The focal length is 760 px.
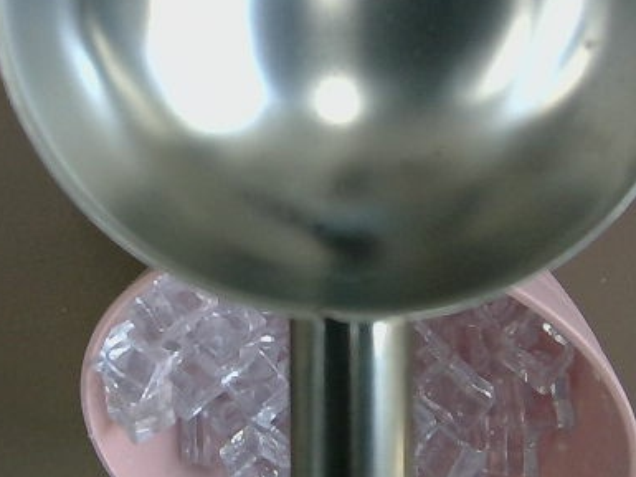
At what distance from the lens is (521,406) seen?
29.8 centimetres

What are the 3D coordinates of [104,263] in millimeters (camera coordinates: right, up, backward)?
(-105, -12, -372)

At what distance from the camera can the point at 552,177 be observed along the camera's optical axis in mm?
125

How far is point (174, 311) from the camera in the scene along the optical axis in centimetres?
27.7

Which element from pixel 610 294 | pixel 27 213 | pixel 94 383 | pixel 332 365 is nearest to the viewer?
pixel 332 365

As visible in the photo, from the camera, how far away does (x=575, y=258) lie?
1.066 feet

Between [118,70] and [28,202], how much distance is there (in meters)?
0.26

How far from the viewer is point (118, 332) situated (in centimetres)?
27.6

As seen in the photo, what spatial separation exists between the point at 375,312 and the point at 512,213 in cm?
3.4

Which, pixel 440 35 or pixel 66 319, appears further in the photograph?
pixel 66 319

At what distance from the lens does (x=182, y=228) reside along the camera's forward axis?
0.12 m

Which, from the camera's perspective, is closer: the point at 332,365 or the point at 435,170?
the point at 332,365

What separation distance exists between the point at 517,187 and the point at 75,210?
0.28 metres

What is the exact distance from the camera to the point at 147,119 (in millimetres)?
119

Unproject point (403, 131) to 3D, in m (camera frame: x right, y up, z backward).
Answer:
(0.013, 0.017, -0.120)

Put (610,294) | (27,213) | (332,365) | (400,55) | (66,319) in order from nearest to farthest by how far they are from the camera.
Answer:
(332,365), (400,55), (610,294), (27,213), (66,319)

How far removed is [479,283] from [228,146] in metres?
0.04

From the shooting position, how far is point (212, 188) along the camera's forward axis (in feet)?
0.39

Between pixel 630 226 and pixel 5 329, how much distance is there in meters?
0.32

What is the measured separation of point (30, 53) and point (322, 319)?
0.06m

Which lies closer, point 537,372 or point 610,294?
point 537,372

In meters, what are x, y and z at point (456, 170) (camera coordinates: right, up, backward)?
(0.022, 0.011, -0.122)

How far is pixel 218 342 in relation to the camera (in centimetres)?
29.3
